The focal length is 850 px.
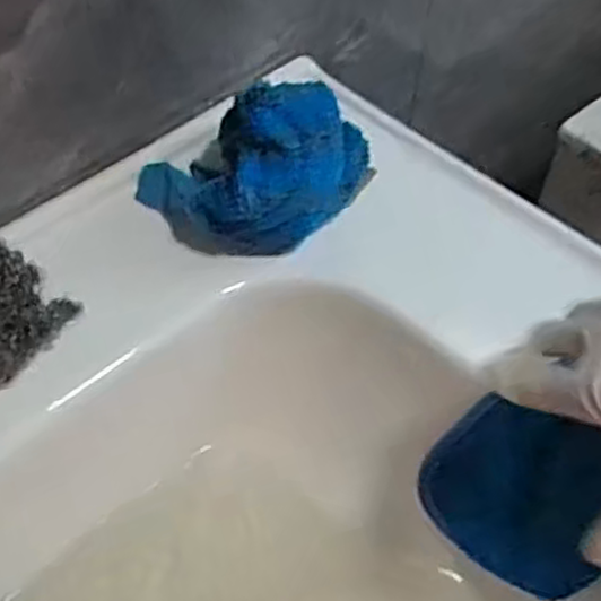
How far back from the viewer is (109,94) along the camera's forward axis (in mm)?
506

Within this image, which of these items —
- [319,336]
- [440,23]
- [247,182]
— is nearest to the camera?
[247,182]

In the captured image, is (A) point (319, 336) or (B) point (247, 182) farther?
(A) point (319, 336)

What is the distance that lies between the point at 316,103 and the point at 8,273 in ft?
0.636

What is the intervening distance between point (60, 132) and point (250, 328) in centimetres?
15.9

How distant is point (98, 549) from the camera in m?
0.489

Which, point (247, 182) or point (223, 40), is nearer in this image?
point (247, 182)

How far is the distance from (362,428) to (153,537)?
0.142m

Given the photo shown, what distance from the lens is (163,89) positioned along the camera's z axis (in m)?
0.542

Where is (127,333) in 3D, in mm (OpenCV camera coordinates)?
(-106, 21, 510)

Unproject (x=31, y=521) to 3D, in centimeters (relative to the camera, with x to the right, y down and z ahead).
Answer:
(-15.6, 12.7, 47.4)

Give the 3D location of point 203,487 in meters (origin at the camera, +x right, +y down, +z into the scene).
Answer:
(-0.060, 0.116, 0.516)

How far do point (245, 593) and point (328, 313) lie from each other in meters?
0.175

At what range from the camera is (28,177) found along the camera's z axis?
0.490 m

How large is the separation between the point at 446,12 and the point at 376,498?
42.9 centimetres

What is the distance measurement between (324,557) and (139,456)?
0.417 feet

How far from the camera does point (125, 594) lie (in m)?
0.485

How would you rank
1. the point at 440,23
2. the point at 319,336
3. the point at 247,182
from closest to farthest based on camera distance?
the point at 247,182, the point at 319,336, the point at 440,23

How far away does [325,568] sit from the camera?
1.644 feet

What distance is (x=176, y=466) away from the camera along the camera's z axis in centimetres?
51.4

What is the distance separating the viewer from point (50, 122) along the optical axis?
48.0cm

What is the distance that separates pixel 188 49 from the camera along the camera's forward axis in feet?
1.768
